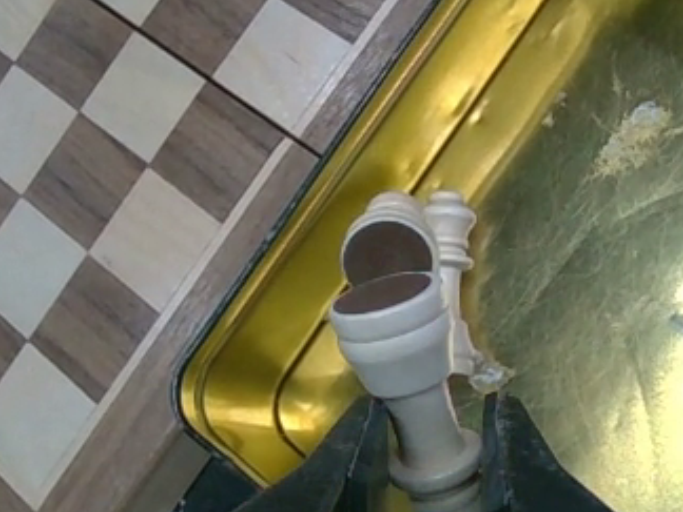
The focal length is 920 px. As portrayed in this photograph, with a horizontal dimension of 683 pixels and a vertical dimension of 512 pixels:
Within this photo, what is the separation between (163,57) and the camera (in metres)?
0.27

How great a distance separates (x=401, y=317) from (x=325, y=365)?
12.3 cm

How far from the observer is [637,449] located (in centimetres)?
21.4

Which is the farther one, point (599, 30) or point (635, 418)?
point (599, 30)

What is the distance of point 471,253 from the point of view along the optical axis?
0.795 feet

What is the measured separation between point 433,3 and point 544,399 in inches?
3.92

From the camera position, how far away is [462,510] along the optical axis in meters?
0.14

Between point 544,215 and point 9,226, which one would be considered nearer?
point 544,215

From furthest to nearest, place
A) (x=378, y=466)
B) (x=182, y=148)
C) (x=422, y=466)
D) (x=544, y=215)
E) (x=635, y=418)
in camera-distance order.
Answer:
(x=182, y=148)
(x=544, y=215)
(x=635, y=418)
(x=422, y=466)
(x=378, y=466)

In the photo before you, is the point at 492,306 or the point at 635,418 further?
the point at 492,306

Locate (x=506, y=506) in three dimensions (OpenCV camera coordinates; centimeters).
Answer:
(1.7, 2.6, 9.2)

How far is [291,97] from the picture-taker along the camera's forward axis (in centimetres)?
25.1

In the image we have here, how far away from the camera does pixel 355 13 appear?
0.25m

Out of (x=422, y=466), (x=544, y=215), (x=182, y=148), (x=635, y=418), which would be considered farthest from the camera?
(x=182, y=148)

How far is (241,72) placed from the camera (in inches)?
10.22

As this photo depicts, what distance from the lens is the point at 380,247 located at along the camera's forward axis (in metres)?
0.14

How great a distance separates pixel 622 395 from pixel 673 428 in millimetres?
15

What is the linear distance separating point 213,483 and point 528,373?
0.10 m

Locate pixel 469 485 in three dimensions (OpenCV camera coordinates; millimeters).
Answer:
(20, 36, 142)

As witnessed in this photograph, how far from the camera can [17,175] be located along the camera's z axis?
0.928ft

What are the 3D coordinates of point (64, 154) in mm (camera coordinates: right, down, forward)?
(-77, -28, 277)

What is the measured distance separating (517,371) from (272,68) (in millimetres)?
105
